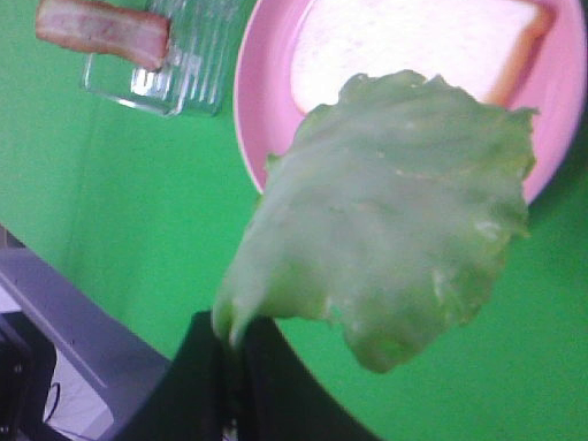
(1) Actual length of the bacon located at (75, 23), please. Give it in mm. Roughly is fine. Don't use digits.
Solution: one hundred thirteen millimetres
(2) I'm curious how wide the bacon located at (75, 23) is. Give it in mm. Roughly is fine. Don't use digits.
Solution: forty-two millimetres
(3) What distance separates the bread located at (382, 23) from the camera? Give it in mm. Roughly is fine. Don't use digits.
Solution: three hundred twenty-six millimetres
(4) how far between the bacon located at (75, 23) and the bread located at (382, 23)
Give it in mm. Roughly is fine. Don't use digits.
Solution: two hundred sixty-eight millimetres
